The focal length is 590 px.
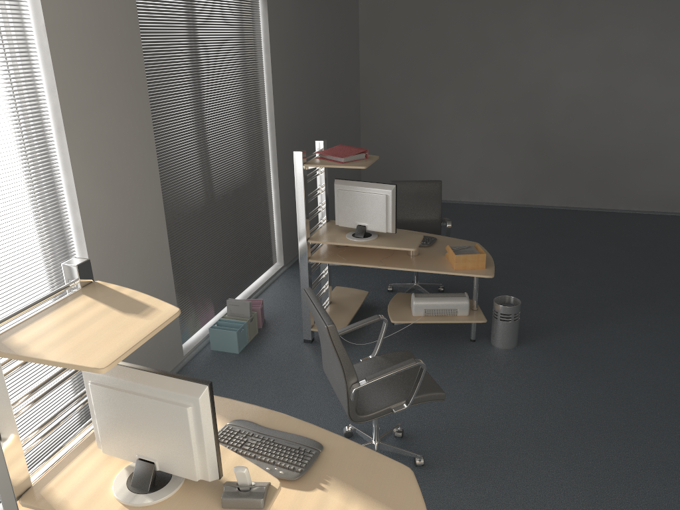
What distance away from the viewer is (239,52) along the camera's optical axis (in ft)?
16.9

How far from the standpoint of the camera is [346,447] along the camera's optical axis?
2.45 m

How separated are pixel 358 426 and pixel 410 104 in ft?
18.9

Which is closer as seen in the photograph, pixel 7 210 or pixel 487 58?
pixel 7 210

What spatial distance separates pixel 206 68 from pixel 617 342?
12.9 ft

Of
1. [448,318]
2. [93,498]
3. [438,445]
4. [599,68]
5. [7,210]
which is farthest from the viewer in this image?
[599,68]

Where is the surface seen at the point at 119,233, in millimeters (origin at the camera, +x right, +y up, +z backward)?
(-1389, 136, -3716)

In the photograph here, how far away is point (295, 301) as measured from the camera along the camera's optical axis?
220 inches

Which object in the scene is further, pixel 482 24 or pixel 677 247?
pixel 482 24

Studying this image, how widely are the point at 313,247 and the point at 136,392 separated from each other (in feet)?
9.41

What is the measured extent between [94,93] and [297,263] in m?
3.42

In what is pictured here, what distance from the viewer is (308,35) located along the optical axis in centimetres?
648

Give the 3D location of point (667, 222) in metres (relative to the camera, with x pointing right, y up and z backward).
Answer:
(4.20, 0.42, -7.56)

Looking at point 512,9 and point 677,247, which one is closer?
point 677,247

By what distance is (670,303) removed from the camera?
210 inches

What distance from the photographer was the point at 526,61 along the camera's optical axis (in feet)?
25.5

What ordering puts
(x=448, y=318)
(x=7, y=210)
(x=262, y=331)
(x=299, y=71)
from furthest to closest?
(x=299, y=71) > (x=262, y=331) > (x=448, y=318) > (x=7, y=210)

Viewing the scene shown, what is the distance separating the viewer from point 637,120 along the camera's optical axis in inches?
300

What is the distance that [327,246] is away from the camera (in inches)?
189

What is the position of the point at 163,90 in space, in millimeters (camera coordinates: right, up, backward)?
(-1244, 1155, -4138)

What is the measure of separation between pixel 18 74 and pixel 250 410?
2.12 meters

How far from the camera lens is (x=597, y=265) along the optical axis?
6232 millimetres

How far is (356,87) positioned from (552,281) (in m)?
4.12
